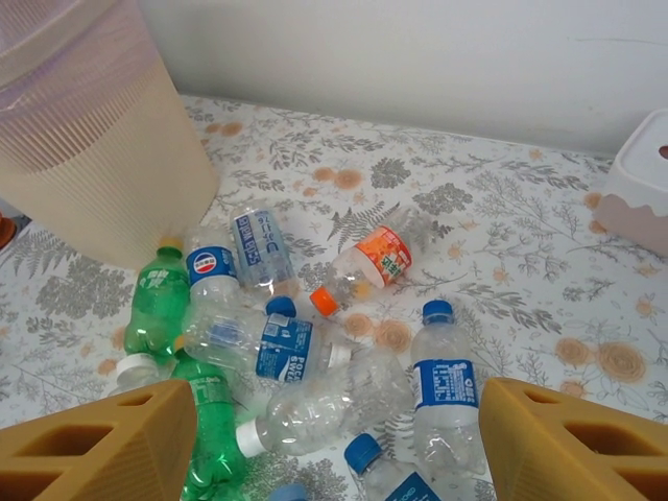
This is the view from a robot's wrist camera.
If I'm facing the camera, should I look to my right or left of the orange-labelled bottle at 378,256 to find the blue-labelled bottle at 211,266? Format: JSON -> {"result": "right"}
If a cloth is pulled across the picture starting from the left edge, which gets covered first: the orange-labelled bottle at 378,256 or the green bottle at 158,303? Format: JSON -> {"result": "the green bottle"}
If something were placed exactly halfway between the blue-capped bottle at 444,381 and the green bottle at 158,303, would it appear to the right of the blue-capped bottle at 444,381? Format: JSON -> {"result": "no"}
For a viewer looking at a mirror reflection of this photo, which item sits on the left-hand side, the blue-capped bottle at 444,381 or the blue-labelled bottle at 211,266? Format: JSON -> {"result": "the blue-capped bottle"}
